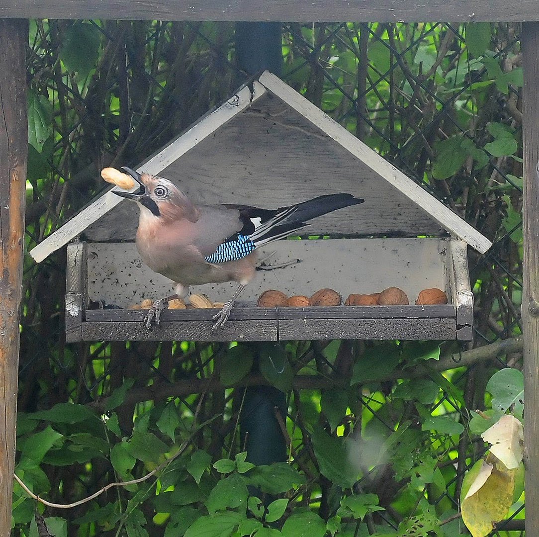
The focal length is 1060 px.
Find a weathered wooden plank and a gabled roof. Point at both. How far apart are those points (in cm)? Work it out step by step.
Weathered wooden plank: at (271, 328), depth ≈ 124.8 cm
Gabled roof: at (305, 113), depth ≈ 131.9 cm
Gap across the image ≈ 26.8 cm
Depth gap = 131.9 − 124.8 = 7.1 cm
Straight-line distance = √(gap across the image² + depth gap²) = √(26.8² + 7.1²) = 27.7 cm
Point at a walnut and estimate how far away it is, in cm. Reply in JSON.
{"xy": [362, 300], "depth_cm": 141.2}
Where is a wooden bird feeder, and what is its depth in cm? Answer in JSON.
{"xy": [280, 175], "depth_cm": 150.2}
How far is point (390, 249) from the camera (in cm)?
152.6
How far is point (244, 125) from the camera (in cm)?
146.8
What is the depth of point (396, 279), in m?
1.519
